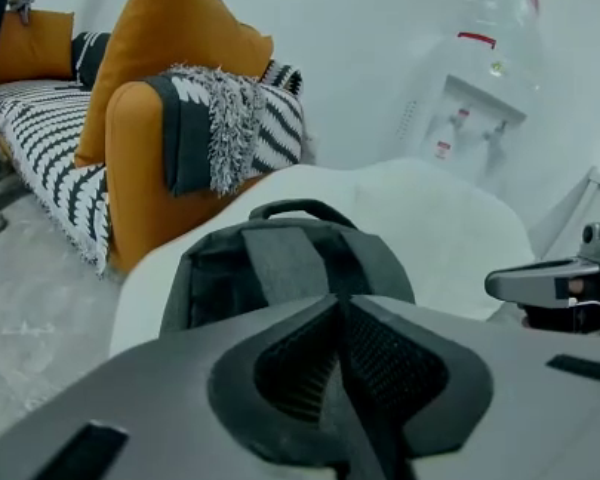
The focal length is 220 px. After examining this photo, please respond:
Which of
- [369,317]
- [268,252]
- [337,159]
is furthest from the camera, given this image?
[337,159]

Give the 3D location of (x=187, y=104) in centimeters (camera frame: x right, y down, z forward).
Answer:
(-15.8, -17.0, 25.5)

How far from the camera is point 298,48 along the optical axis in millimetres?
638

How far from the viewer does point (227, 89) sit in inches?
12.03

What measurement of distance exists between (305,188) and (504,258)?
46.4 cm

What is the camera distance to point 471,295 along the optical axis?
39.6 centimetres

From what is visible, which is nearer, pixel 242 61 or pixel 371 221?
pixel 371 221

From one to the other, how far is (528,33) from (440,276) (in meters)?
0.70

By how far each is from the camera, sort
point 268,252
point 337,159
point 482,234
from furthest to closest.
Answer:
point 337,159
point 482,234
point 268,252

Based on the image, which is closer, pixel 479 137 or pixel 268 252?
pixel 268 252

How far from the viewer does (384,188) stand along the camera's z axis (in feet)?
1.30

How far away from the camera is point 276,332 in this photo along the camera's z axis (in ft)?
0.27

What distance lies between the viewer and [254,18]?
609 millimetres

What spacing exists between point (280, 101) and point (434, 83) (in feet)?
1.24

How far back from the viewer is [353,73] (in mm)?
636

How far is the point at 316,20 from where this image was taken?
56.0 cm

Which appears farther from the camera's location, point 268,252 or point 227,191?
point 227,191

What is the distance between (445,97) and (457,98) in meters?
0.03

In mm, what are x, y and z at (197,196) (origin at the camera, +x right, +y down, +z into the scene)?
(-167, -65, 353)

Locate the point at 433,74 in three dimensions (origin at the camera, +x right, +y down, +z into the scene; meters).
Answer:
(0.294, -0.370, 0.352)

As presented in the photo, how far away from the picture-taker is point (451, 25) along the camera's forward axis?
32.9cm

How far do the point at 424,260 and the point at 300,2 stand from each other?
954 millimetres

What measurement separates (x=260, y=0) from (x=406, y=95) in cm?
69.7
